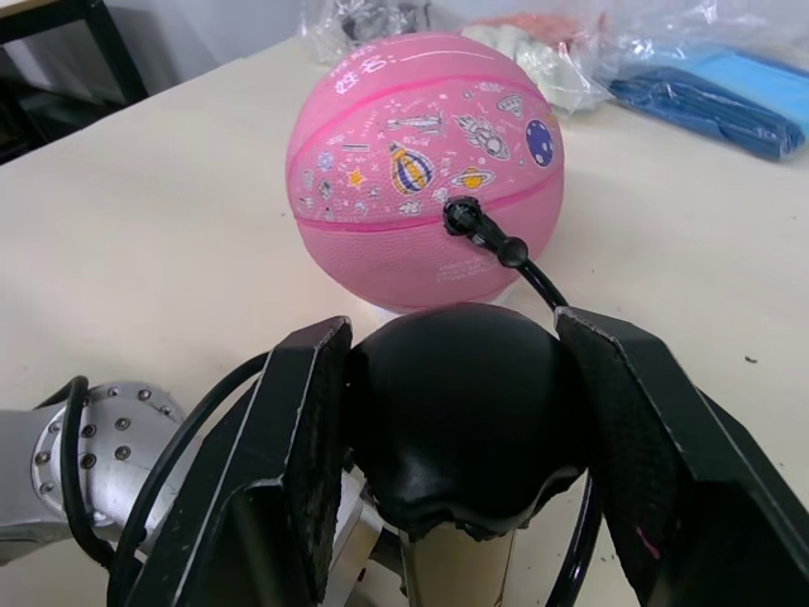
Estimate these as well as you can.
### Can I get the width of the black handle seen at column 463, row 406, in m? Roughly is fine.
0.04

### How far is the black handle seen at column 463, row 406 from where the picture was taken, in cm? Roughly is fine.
8

